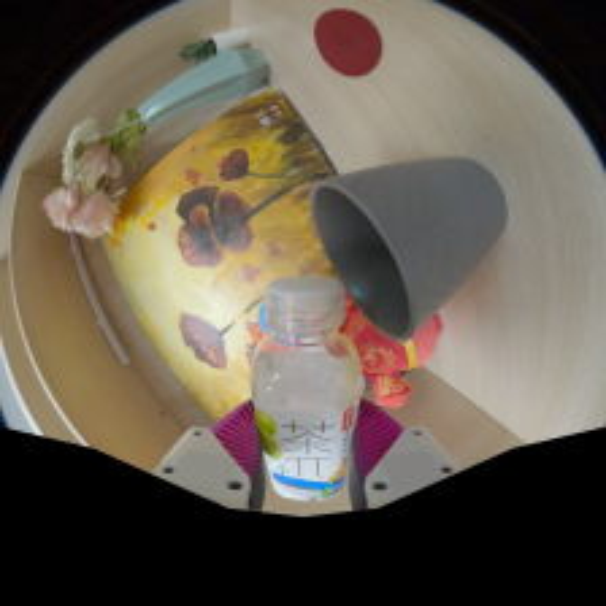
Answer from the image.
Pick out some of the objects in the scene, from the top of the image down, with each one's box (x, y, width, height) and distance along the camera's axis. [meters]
1. flower painting: [103, 89, 232, 330], 0.308 m
2. red fabric ornament: [341, 295, 103, 114], 0.243 m

